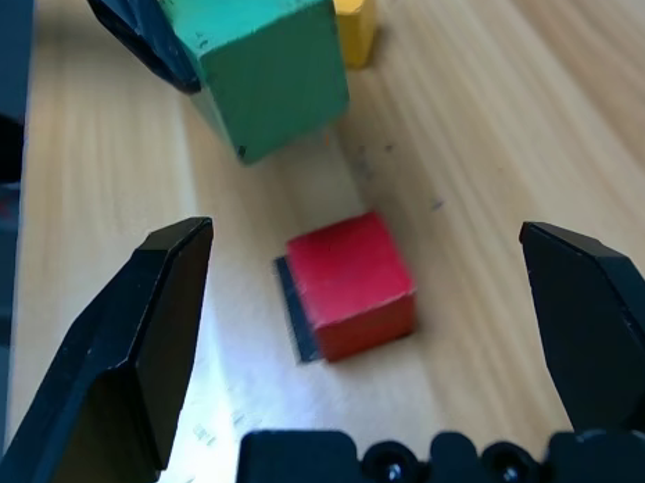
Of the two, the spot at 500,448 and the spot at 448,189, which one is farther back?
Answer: the spot at 448,189
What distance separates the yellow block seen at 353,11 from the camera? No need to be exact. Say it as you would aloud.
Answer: twenty-nine centimetres
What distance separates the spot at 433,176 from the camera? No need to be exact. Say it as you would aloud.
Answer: twenty-eight centimetres
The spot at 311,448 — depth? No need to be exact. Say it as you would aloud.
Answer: six centimetres
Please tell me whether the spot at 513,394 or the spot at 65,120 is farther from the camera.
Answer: the spot at 65,120
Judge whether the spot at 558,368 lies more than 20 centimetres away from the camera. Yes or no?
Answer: no
